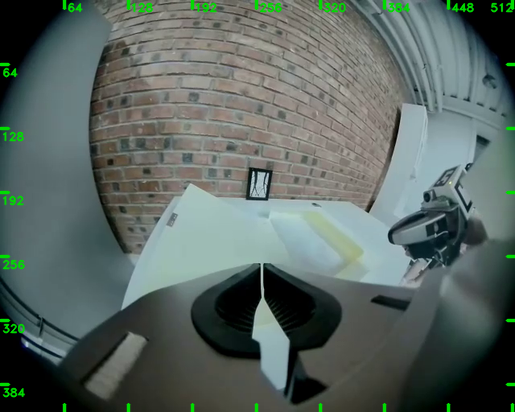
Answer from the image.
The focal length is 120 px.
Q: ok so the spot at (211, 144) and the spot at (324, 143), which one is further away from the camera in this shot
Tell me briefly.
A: That's the spot at (324, 143).
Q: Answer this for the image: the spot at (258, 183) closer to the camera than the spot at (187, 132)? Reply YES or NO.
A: NO
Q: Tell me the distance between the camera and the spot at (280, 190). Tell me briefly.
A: It's 65.3 cm away.
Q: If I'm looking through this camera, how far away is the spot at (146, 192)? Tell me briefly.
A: Estimated at 42.5 cm.
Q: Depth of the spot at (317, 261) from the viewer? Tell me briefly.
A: I'd estimate 29.8 cm.
